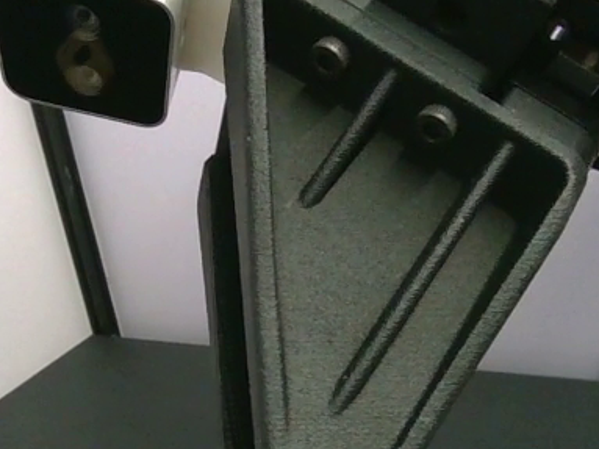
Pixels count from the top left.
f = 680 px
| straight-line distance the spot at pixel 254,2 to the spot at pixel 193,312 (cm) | 82.1 |
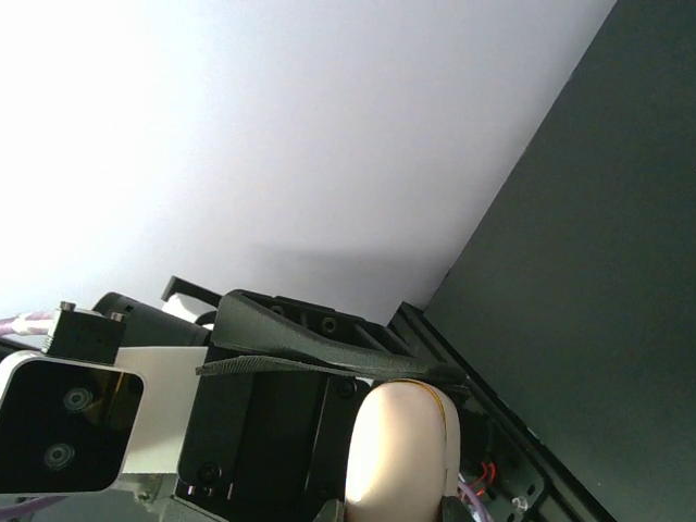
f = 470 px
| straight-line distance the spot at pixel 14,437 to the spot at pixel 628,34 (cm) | 74.9 |
